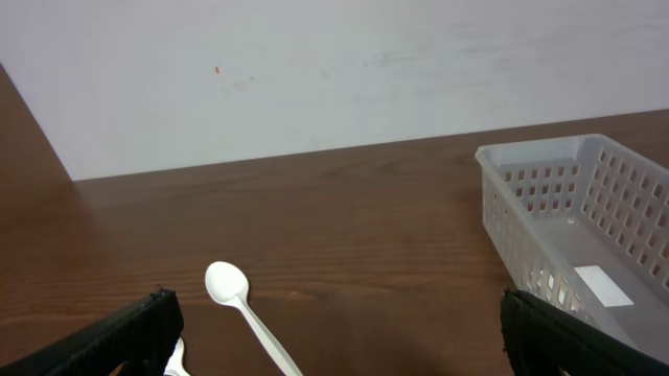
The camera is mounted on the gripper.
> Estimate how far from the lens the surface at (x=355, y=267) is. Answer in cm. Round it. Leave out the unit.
34
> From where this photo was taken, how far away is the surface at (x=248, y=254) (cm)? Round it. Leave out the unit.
38
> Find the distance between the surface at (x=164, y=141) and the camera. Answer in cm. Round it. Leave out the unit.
61
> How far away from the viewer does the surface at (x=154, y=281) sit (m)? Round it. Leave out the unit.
0.36
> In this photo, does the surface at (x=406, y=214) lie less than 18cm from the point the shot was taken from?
no
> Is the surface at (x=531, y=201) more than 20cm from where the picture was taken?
yes
